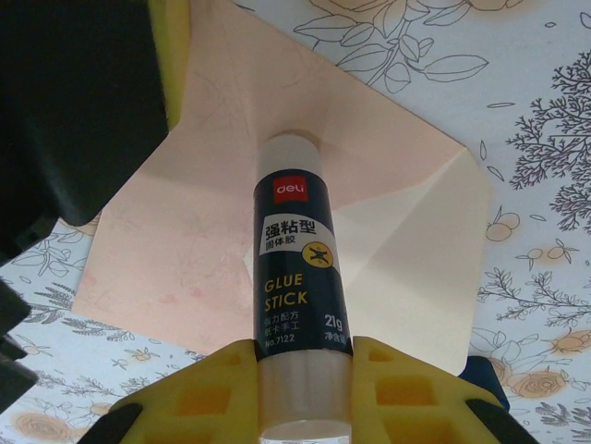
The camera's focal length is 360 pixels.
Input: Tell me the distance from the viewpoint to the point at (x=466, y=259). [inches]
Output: 6.3 inches
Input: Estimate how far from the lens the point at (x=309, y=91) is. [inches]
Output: 4.9 inches
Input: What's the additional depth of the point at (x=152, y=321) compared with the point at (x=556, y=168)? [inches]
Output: 2.1 inches
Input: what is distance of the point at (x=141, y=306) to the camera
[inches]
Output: 7.3 inches
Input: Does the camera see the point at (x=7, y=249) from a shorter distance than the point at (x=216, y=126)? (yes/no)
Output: yes
